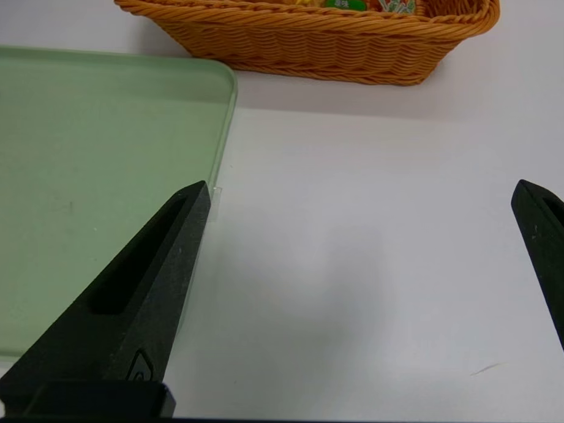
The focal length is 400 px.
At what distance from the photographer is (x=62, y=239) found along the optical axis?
30.7cm

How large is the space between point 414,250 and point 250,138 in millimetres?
165

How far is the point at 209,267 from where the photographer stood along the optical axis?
0.289m

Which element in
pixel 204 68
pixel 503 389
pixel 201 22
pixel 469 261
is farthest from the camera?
pixel 204 68

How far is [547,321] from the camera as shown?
0.249 meters

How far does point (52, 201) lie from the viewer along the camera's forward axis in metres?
0.323

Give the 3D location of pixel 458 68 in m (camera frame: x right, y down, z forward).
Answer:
(0.171, -0.139, 0.368)

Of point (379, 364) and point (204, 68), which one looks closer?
point (379, 364)

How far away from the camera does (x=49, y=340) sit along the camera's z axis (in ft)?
0.232

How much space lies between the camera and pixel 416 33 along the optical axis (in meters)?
0.274

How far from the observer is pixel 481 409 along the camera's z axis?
22.9 centimetres

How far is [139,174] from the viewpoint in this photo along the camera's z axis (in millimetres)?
329

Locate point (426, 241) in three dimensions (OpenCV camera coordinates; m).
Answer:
(0.107, 0.022, 0.285)

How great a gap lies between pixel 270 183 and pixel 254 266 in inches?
2.78

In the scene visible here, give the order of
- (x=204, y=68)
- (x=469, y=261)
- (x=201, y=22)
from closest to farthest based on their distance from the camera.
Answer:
(x=469, y=261) < (x=201, y=22) < (x=204, y=68)

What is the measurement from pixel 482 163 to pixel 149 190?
27.0 cm

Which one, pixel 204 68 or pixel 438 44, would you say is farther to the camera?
pixel 204 68

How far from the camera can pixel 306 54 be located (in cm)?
33.9

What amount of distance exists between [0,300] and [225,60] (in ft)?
0.839

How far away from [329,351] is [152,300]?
0.196 meters

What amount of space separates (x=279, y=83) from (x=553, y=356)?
307 millimetres

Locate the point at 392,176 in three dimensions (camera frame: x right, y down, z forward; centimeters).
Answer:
(8.9, -2.8, 31.4)
